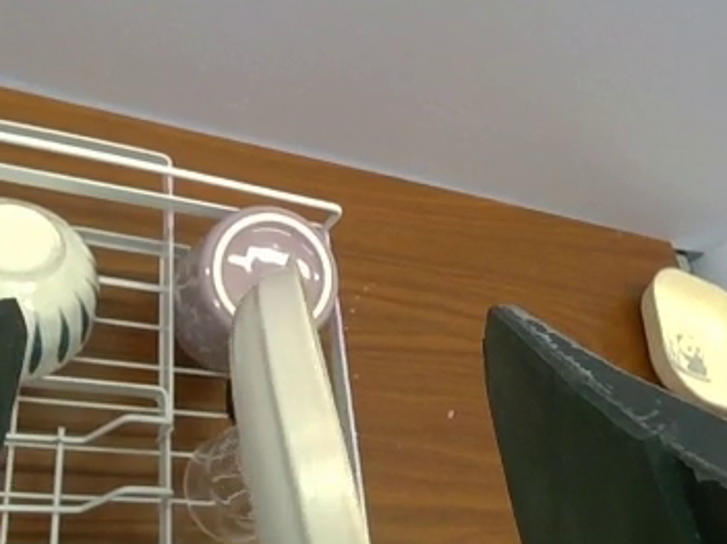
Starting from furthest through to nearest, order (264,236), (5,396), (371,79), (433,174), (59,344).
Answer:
(433,174)
(371,79)
(264,236)
(59,344)
(5,396)

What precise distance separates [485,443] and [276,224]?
28.9cm

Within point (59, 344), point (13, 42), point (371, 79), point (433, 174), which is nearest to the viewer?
point (59, 344)

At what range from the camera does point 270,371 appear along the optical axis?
0.233m

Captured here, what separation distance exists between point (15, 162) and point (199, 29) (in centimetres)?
16.3

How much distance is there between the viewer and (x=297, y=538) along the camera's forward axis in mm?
212

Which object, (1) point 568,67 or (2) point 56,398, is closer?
(2) point 56,398

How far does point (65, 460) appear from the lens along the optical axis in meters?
0.476

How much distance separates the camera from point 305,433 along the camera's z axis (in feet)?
0.724

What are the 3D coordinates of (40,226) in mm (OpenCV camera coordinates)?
(-177, -25, 427)

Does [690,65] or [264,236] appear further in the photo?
[690,65]

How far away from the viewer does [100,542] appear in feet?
1.528

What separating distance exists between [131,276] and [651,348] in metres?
0.501

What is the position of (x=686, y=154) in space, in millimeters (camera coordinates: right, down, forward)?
(306, -114, 787)

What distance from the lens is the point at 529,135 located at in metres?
0.730

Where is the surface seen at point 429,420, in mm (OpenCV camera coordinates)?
(49, 113, 640)

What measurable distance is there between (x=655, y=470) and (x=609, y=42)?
2.005 feet

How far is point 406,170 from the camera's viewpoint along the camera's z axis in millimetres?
749

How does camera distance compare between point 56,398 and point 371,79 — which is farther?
point 371,79

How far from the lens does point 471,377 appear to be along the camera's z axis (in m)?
0.683

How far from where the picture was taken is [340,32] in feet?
1.932

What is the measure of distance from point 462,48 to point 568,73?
0.329 feet

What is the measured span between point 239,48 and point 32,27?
0.149 m
